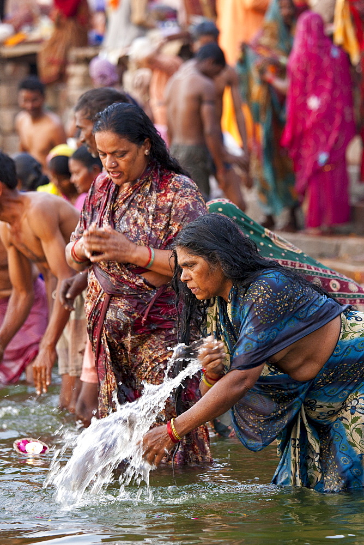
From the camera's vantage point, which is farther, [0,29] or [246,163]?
[0,29]

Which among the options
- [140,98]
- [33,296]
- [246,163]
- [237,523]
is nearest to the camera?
[237,523]

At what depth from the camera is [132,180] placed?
826cm

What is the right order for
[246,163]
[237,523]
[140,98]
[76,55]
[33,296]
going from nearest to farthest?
[237,523] < [33,296] < [246,163] < [140,98] < [76,55]

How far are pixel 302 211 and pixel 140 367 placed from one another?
11541 millimetres

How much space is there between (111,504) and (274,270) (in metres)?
1.47

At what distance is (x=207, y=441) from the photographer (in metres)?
8.72

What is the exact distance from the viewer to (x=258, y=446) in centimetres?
744

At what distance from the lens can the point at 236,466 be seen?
8837 millimetres

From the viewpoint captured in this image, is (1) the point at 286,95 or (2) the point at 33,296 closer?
(2) the point at 33,296

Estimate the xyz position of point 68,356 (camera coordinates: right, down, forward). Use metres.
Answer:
(-0.77, 0.57, 11.22)

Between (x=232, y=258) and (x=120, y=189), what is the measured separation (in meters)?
1.80

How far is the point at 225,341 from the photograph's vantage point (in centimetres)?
731

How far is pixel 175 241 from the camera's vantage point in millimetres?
7040

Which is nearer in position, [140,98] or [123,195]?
[123,195]

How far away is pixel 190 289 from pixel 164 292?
1.06 meters

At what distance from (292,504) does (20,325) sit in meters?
3.94

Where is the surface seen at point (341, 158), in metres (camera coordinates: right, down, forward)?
(1.68, -1.20, 17.43)

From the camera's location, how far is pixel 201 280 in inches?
270

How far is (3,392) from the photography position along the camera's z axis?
12.9m

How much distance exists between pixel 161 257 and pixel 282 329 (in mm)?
1270

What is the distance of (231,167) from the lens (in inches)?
690

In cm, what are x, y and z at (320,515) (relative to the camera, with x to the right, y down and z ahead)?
(59, 103, 701)
